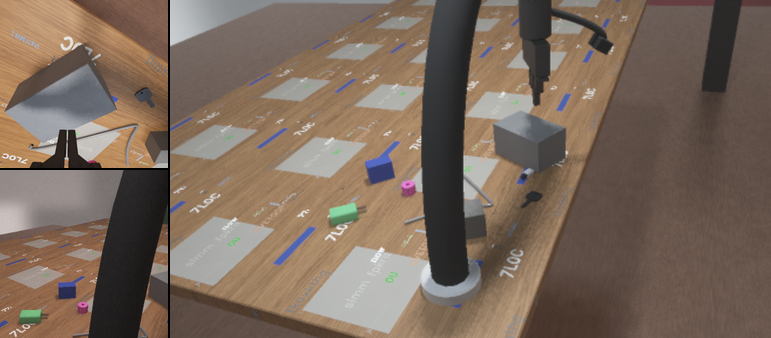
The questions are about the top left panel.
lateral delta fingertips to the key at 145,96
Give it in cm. 13.7cm to the right
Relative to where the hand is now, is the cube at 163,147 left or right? right
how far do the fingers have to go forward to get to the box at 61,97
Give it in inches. 1.9in
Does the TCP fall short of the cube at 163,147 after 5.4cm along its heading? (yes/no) yes
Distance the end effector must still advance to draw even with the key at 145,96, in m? 0.119m
